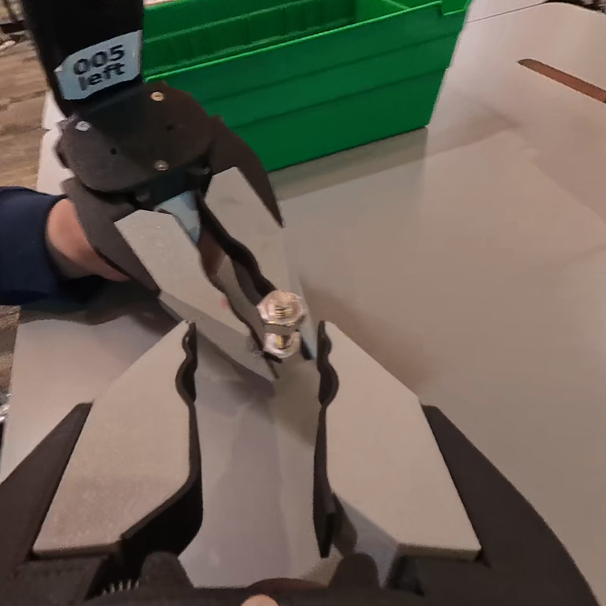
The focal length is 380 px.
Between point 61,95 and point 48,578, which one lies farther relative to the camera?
point 61,95

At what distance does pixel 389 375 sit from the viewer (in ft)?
0.343

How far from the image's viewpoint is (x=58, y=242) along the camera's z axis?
25.1cm

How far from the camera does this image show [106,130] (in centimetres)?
18.5

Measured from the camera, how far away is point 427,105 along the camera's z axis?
1.377 ft

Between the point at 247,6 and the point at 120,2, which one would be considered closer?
the point at 120,2

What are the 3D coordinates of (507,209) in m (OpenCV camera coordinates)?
(0.161, -0.069, 0.339)

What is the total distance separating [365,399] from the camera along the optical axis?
94mm

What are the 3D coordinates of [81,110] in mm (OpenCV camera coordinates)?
(-108, -91, 187)

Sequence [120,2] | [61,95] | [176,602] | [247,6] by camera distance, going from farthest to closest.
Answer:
[247,6] > [61,95] > [120,2] > [176,602]

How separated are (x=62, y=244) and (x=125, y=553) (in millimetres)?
252

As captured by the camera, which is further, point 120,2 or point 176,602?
point 120,2

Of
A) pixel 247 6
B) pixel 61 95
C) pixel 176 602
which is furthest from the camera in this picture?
pixel 247 6

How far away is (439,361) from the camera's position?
0.239 metres

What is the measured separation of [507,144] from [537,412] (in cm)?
28.8

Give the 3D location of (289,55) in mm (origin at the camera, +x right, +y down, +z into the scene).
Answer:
(-13, -185, 326)

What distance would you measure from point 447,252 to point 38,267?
0.990 ft

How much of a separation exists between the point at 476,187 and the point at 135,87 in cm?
28.3

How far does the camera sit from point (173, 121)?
195 mm

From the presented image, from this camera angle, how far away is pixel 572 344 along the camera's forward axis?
24.5 centimetres

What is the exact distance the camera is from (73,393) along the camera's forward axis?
226 mm

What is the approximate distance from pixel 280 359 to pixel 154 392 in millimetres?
76
